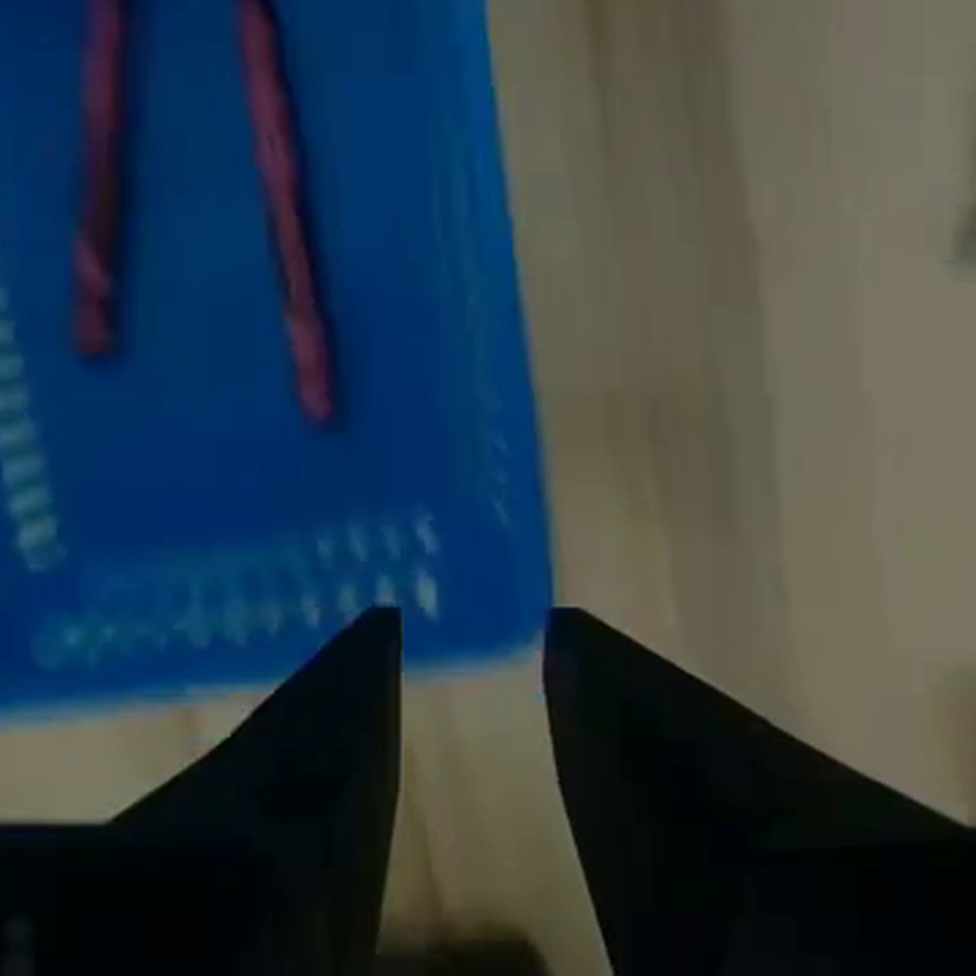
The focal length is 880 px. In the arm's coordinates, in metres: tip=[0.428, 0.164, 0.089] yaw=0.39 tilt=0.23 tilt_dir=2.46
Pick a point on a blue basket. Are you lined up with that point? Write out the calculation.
Blue basket: at (123, 538)
Spot straight below the gripper: (497, 581)
Gap right in the image ≈ -0.083 m
Gap up in the image ≈ -0.003 m
Image right, in the arm's axes = (cos(yaw), sin(yaw)) = (cos(0.39), sin(0.39)) = (0.925, 0.380)
Image up, in the arm's axes = (-sin(yaw), cos(yaw)) = (-0.380, 0.925)
Move = gap right * image right + gap up * image up = -0.083 * (0.925, 0.380) + (-0.003) * (-0.380, 0.925) = (-0.076, -0.034) m
New position = tip + move = (0.428, 0.164) + (-0.076, -0.034) = (0.352, 0.130) m
Length of the move = sqrt((-0.076)^2 + (-0.034)^2) = 0.083 m
Lined up (within 0.02 m)? 0.083 >= 0.02, so no
